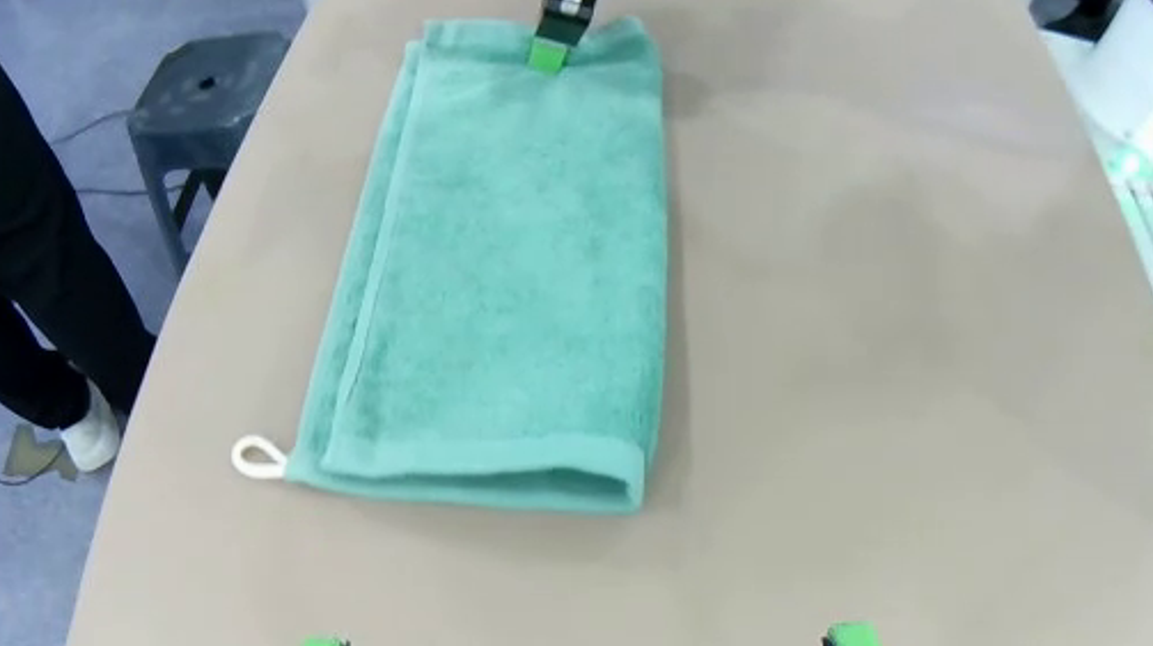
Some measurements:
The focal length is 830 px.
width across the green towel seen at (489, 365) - 6.9 inches
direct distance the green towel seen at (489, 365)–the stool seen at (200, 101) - 44.4 inches
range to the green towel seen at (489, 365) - 16.0 inches
